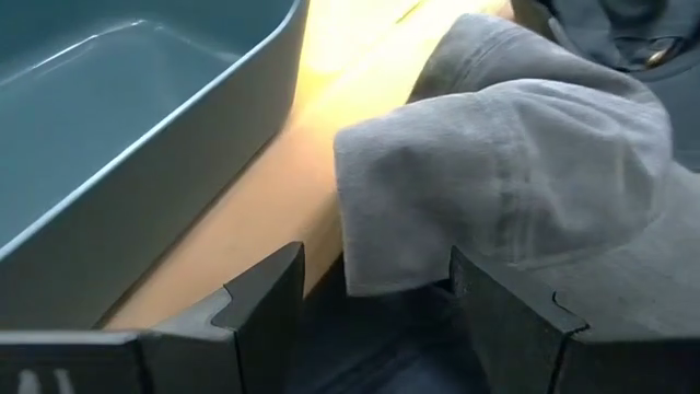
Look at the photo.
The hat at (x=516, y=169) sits 5.3 centimetres from the gripper's fingertips.
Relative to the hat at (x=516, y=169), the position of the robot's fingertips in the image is lower.
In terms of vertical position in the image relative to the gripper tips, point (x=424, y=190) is further up.
